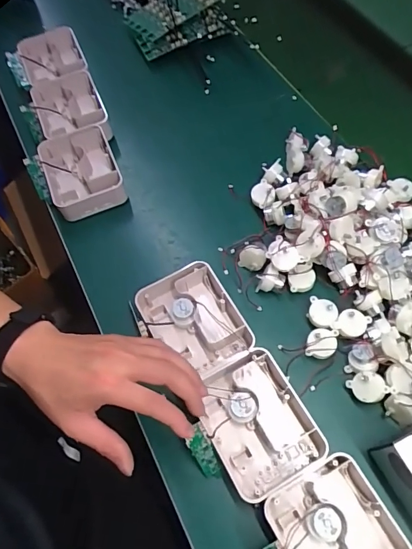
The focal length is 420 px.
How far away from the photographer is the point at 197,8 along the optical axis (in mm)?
723

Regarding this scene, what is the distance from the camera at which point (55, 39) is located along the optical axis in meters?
0.73

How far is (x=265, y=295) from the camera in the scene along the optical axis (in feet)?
1.72

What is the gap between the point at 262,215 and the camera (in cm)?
56.7

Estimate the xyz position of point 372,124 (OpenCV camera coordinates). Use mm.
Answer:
(343, -309, 864)

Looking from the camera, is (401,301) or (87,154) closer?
(401,301)

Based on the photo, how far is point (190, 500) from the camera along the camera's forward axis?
43.9cm

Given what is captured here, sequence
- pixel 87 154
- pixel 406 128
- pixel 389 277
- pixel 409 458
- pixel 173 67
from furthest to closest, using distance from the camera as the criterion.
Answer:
pixel 406 128 > pixel 173 67 > pixel 87 154 > pixel 389 277 > pixel 409 458

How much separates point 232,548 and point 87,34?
896mm

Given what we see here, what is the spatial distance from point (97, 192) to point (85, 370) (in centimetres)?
30.3

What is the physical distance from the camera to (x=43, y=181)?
590mm

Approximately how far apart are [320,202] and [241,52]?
34.7cm

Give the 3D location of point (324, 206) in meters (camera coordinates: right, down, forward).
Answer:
(0.147, -0.084, 0.517)

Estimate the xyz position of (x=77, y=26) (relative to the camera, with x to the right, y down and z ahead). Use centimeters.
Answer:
(-25.8, -50.0, 84.2)

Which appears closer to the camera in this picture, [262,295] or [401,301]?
[401,301]

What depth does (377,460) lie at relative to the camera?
0.43 meters

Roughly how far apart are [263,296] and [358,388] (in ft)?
0.50

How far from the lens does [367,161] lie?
601 mm

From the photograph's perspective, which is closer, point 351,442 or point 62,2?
point 351,442

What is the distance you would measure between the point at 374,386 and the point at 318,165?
293 mm

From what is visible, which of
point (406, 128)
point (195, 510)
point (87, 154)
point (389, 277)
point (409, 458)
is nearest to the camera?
point (409, 458)

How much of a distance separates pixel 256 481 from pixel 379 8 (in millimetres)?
963

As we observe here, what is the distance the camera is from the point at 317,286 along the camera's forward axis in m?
0.52
